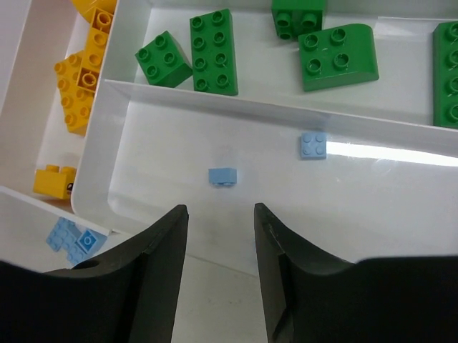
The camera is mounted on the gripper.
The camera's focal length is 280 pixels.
Suppose you drive the end effector forward by 2.2 centimeters. Would you still come up short of the blue brick seen at (312, 141)?

yep

gripper pushed 5 centimeters where it points... still short of the shallow white divided plastic tray seen at (381, 198)?

nope

I'm aiming for the shallow white divided plastic tray seen at (381, 198): left or right from here?

right

The blue brick seen at (312, 141) sideways from the fingers: how far? Round it.

right 6 centimeters

